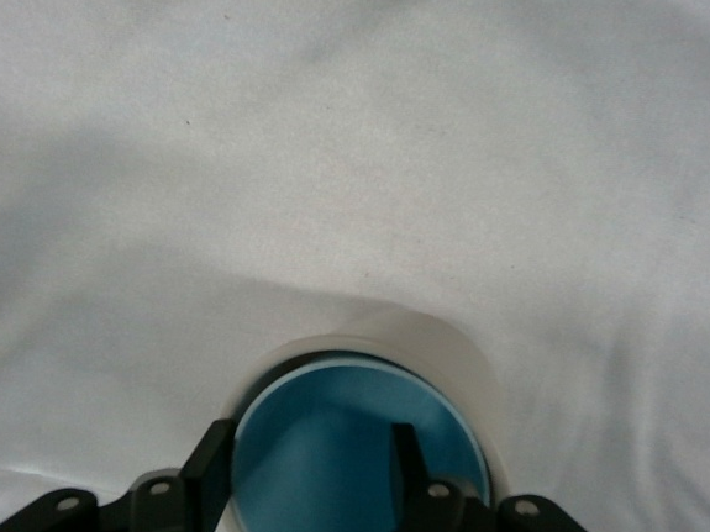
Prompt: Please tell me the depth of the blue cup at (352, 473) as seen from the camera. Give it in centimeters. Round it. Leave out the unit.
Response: 17

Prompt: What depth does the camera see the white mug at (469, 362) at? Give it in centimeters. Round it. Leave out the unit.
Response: 22

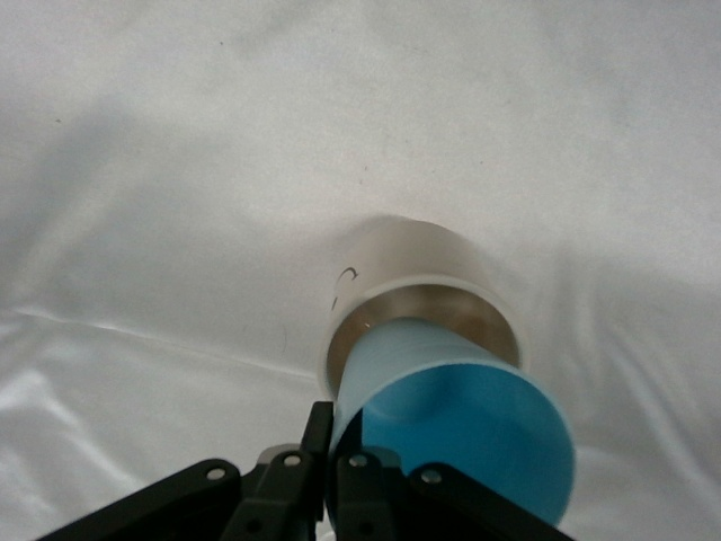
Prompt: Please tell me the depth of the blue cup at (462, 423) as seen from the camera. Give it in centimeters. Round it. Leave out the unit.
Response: 19

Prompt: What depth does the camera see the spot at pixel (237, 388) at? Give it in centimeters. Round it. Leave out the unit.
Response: 29

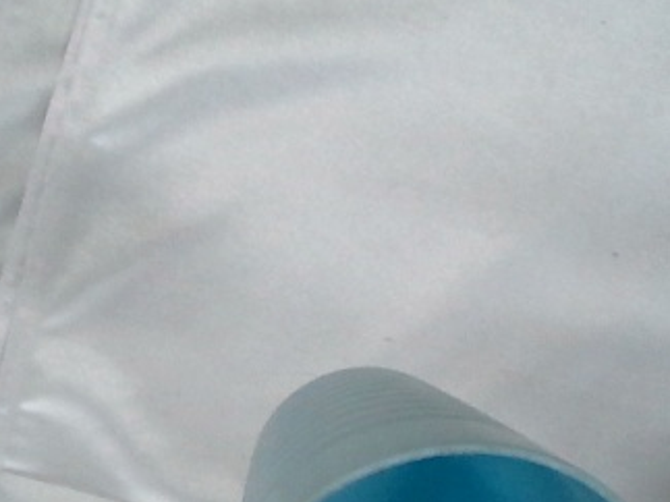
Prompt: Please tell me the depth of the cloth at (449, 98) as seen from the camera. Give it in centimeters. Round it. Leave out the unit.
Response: 33

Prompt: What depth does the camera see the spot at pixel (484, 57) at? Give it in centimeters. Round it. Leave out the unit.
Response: 32

